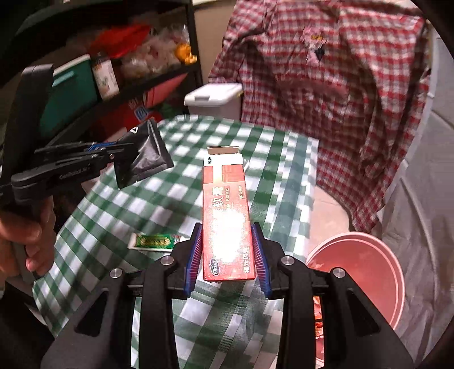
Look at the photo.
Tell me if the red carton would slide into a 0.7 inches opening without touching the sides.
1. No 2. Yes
1
